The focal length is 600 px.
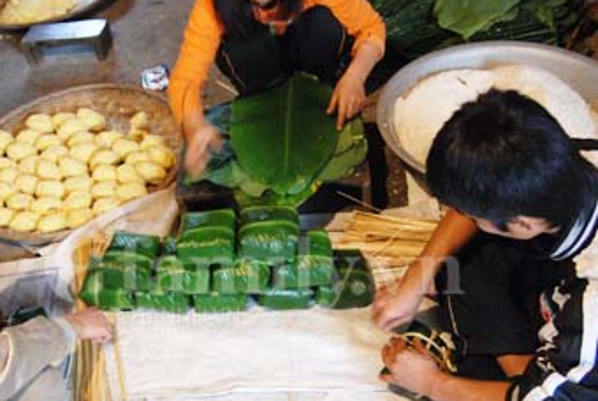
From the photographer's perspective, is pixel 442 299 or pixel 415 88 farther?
pixel 415 88

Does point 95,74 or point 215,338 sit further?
point 95,74

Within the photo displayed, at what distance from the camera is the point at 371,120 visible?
2940mm

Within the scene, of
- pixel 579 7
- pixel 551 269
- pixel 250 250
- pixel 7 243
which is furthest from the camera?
pixel 579 7

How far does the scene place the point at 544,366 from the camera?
133cm

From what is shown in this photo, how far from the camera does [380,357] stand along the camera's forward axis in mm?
1980

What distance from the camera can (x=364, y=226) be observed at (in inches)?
89.5

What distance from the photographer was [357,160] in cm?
220

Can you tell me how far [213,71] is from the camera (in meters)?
3.39

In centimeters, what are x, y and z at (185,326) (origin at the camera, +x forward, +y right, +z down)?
(210, -41, 45)

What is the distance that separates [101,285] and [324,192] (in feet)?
3.00

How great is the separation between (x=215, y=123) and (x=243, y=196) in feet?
1.27

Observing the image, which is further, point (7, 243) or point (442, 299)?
point (7, 243)

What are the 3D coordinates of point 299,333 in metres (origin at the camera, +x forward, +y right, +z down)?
(2.05, 0.00, 0.46)

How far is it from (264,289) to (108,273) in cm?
54

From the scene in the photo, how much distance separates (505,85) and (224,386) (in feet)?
5.08

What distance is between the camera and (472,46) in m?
2.57

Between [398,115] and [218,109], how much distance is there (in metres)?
0.73

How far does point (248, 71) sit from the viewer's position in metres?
2.52

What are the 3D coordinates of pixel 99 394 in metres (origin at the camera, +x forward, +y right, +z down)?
(1.88, -0.65, 0.63)

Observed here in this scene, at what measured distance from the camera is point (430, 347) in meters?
1.85

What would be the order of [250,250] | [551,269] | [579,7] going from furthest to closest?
1. [579,7]
2. [250,250]
3. [551,269]

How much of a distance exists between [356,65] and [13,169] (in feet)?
5.10
